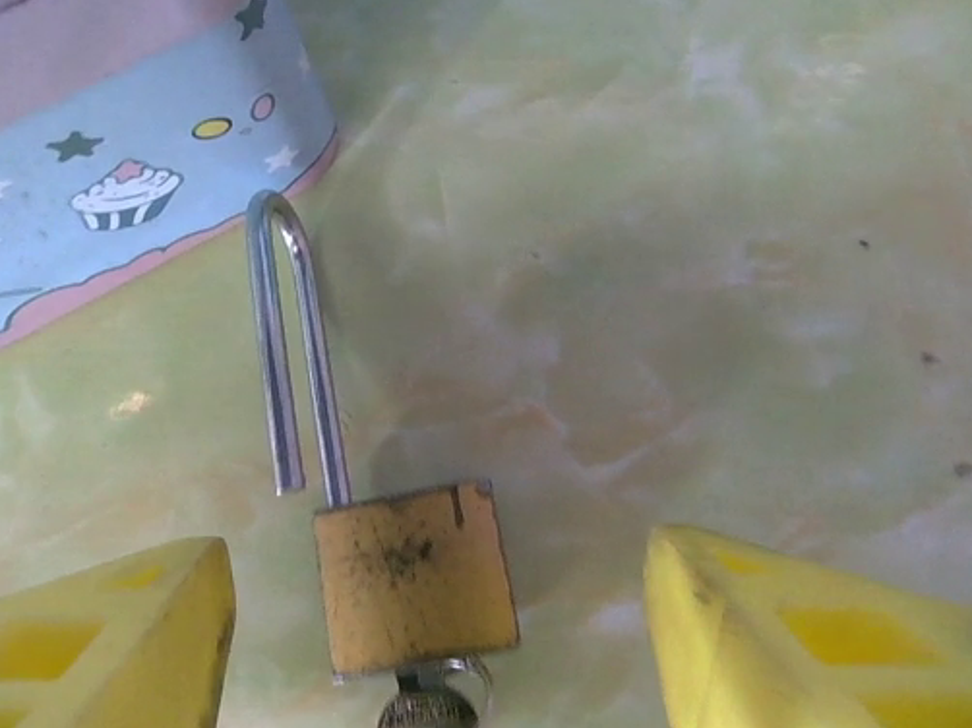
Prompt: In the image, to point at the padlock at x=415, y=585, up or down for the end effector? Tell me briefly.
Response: Direction: down.

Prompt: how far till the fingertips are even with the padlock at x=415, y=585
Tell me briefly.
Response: About 0.8 cm, forward only.

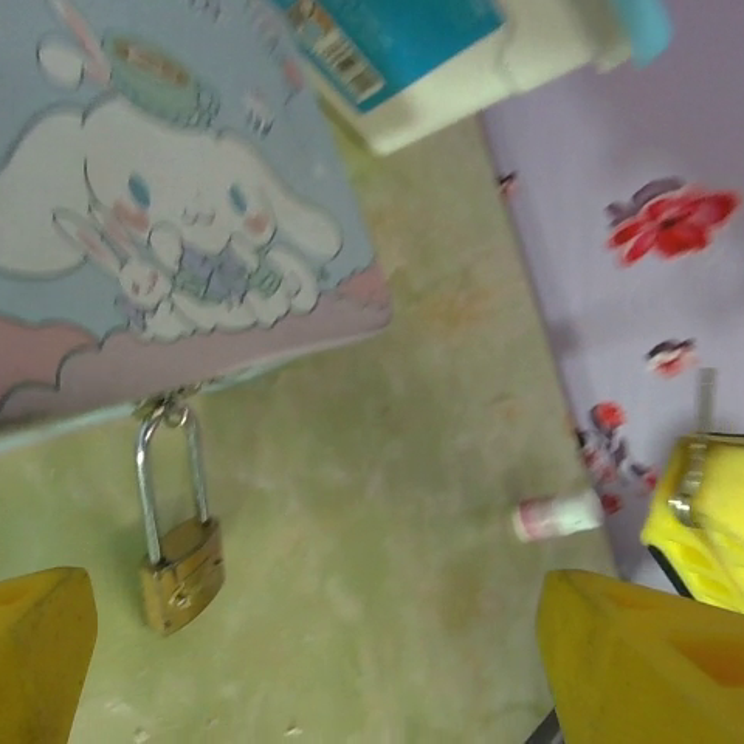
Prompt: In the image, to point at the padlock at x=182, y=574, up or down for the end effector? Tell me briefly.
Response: Direction: down.

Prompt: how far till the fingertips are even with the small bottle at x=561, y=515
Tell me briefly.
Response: About 24.4 cm, forward only.

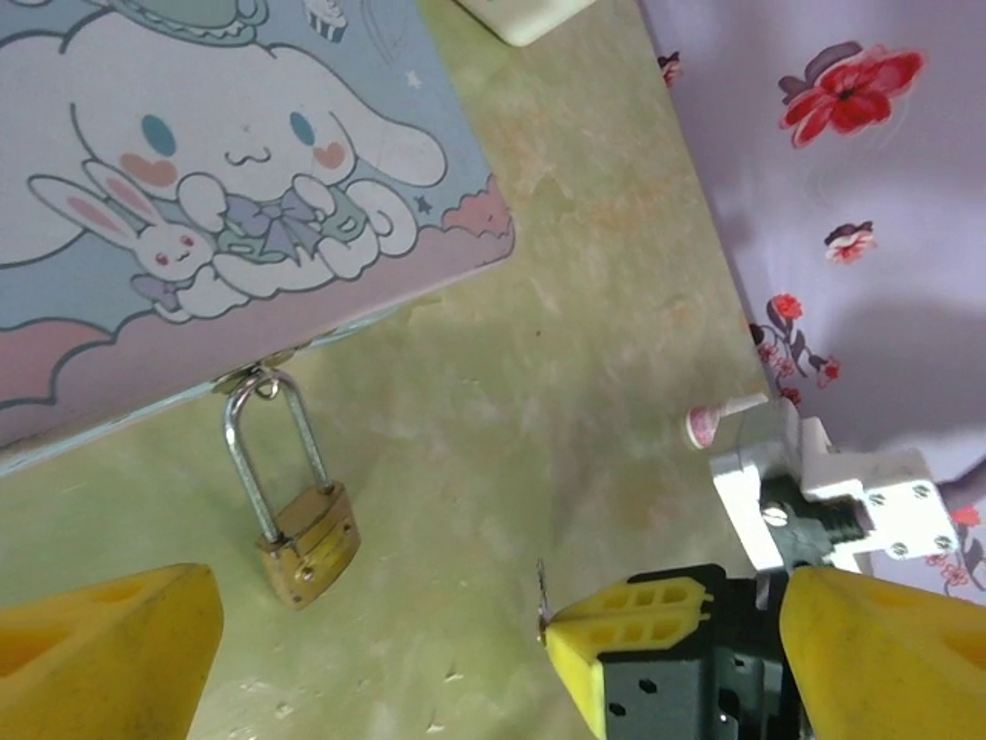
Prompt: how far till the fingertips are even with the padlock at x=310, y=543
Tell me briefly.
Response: About 5.6 cm, forward only.

